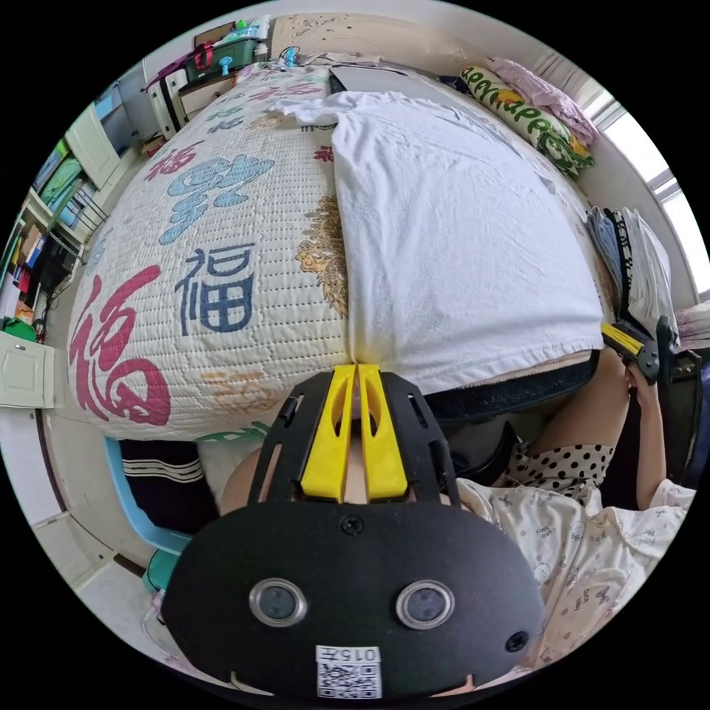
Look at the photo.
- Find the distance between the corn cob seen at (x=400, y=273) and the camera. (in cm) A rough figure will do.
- No corn cob in view, so I can't say.
- For the white short sleeve seen at (x=458, y=222) and the spot at (x=251, y=339), which is farther from the camera?
- The white short sleeve seen at (x=458, y=222)
